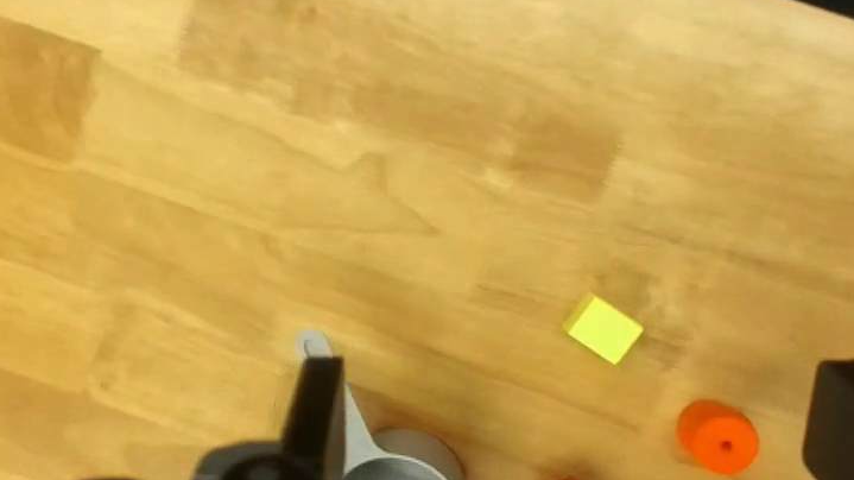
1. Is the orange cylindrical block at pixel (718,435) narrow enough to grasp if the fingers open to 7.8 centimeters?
yes
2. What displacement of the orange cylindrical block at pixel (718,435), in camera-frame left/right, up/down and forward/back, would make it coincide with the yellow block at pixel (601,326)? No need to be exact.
left by 7 centimeters, up by 6 centimeters, forward by 1 centimeter
